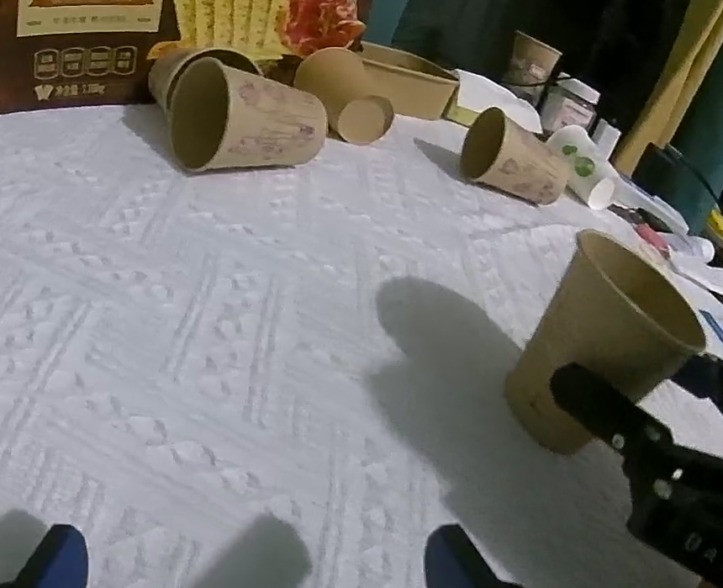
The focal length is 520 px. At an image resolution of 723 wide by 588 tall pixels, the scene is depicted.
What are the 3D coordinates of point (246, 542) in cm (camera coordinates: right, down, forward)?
(-3.3, 7.4, 14.0)

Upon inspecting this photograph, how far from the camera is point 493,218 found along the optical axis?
0.41 metres

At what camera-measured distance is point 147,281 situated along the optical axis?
8.49 inches

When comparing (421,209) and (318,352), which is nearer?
(318,352)

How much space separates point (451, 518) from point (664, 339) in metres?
0.10

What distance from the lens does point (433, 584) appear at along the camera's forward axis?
105 millimetres

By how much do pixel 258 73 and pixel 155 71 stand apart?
89 mm

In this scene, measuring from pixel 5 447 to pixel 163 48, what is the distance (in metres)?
0.35

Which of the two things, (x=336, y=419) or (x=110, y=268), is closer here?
(x=336, y=419)

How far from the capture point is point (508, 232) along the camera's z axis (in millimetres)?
398

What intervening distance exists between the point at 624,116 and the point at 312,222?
1.05 m

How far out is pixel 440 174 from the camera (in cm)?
44.8

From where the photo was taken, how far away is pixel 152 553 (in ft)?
0.41

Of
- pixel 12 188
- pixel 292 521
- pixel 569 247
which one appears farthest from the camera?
pixel 569 247

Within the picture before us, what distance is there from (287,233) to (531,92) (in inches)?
23.17

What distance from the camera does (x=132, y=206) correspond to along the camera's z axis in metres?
0.26

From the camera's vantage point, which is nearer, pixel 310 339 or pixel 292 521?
pixel 292 521

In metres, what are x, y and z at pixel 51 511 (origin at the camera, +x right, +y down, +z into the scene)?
(-0.089, 0.062, 0.121)

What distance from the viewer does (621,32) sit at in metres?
1.02

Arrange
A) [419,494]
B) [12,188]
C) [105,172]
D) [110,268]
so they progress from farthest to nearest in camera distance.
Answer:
[105,172] → [12,188] → [110,268] → [419,494]

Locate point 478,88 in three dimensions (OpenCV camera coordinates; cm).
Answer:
(15.1, -25.3, 59.2)

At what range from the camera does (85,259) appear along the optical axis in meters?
0.21

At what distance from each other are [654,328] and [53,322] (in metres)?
0.23
